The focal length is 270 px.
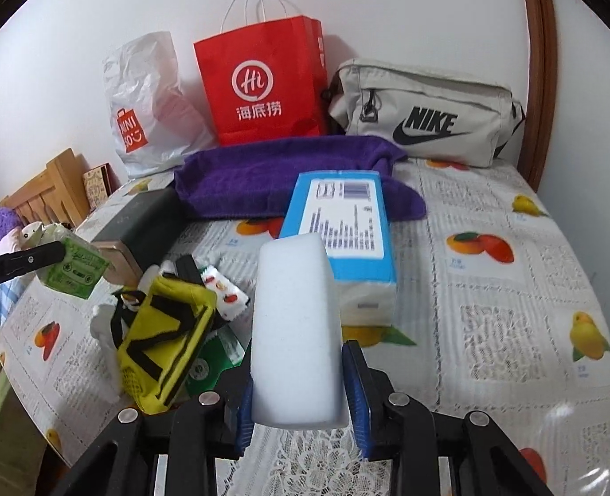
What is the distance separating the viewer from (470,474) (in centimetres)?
3.9

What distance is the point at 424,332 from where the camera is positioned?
0.636 ft

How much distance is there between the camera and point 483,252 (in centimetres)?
25.2

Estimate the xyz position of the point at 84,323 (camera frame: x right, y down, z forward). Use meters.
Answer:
(-0.261, 0.080, 0.234)

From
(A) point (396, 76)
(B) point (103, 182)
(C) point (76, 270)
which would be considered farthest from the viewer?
(B) point (103, 182)

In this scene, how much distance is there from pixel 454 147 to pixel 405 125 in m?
0.10

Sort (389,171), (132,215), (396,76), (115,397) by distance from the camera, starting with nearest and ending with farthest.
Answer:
(115,397)
(132,215)
(389,171)
(396,76)

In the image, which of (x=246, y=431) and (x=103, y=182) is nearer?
(x=246, y=431)

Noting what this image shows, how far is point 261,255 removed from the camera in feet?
0.42

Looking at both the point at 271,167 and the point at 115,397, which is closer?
the point at 115,397

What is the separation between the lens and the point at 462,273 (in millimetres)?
235

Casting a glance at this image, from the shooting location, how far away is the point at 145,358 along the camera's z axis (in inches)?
6.55

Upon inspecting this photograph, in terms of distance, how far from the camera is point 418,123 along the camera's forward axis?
15.99 inches

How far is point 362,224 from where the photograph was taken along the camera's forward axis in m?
0.21

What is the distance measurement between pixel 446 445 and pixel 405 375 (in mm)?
124

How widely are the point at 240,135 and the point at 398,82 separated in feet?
1.07

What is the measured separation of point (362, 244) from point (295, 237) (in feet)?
0.26

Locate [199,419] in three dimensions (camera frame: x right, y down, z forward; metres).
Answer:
(-0.029, 0.046, 0.059)

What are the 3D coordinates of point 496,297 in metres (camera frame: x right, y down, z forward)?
(0.179, 0.041, 0.206)

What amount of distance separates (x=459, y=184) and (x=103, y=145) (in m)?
1.04

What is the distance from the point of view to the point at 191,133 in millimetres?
518

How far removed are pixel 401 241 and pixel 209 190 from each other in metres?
0.31
